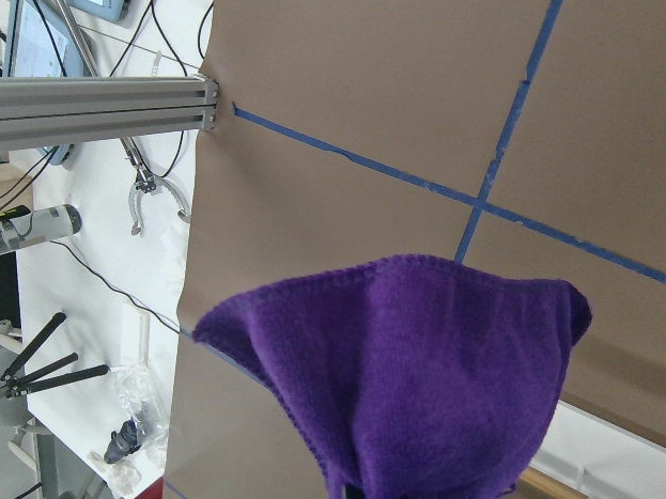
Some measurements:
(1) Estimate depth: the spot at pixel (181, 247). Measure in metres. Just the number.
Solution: 0.916
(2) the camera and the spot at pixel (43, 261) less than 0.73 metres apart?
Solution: no
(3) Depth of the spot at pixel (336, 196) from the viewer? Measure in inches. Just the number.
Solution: 24.2
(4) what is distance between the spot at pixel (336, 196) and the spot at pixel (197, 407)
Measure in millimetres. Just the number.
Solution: 517
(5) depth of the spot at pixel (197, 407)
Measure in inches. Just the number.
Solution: 35.3
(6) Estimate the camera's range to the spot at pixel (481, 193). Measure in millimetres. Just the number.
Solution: 520
